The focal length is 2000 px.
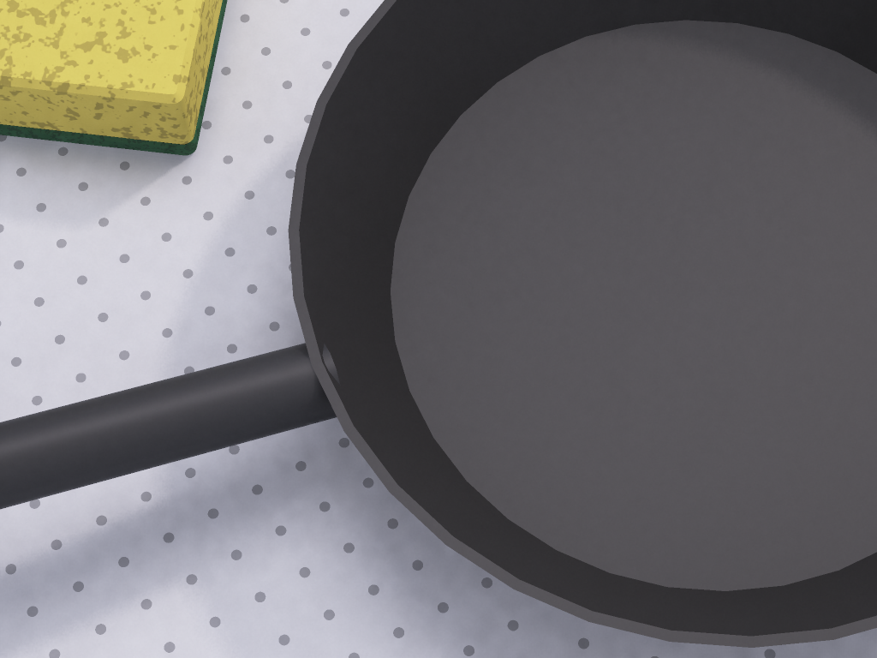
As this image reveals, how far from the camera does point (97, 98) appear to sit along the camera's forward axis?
1.937 ft

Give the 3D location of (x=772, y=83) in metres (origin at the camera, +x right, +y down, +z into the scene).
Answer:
(0.104, -0.076, 0.621)

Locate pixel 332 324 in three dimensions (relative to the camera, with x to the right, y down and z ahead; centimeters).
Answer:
(-2.9, -0.1, 55.5)

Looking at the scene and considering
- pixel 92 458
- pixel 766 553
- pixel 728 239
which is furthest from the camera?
pixel 728 239

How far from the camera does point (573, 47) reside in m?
0.627

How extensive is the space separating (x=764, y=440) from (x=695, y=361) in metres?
0.031

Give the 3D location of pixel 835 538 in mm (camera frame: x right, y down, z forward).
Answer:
(111, 59, 561)

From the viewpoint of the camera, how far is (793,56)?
24.59 inches

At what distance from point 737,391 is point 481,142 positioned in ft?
0.362

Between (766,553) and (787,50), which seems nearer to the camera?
(766,553)

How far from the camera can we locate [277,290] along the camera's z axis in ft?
1.963

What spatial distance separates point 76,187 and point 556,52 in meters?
0.154

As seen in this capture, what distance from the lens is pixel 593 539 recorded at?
1.841 feet

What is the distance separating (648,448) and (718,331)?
0.140 ft

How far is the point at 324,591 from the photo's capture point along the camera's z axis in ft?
1.838

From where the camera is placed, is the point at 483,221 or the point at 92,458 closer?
the point at 92,458

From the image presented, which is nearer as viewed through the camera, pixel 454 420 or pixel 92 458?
pixel 92 458

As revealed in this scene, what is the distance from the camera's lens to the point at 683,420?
0.575 meters

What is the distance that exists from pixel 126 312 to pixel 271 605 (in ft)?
0.332

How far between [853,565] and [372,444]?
139 mm

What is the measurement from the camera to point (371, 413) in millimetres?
547

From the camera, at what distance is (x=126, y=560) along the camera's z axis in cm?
56.4

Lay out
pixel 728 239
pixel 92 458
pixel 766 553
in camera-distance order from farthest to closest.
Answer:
pixel 728 239 → pixel 766 553 → pixel 92 458
